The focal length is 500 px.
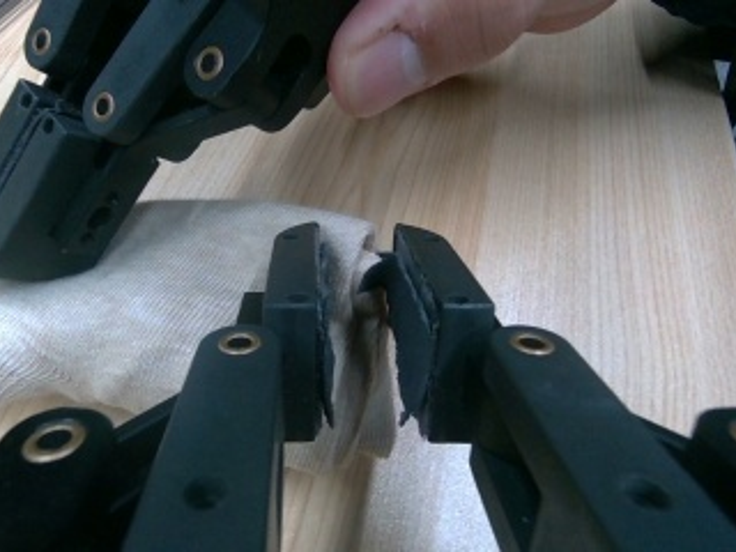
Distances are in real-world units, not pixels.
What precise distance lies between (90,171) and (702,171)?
18.5 cm

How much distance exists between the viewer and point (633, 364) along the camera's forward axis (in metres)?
0.133

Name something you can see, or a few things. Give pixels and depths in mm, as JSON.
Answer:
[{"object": "small cream knitted sock", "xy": [123, 320], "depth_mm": 88}]

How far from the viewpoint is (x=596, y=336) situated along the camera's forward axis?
13.6 cm

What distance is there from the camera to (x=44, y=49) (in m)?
0.088

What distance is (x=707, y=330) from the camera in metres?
0.142

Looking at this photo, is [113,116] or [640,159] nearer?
[113,116]

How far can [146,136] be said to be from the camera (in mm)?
85

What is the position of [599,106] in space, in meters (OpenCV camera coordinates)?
(0.083, -0.061, 0.189)

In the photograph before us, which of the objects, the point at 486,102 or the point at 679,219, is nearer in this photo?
the point at 679,219

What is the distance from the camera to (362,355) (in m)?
0.095

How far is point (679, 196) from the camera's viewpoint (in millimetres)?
168

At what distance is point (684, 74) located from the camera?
20.5 centimetres

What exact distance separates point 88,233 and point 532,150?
139 mm

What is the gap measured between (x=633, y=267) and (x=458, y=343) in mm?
97

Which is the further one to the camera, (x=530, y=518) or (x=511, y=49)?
(x=511, y=49)

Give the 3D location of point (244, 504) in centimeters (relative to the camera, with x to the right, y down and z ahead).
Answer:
(-1.2, 2.1, 4.6)

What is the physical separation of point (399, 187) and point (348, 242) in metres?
0.061
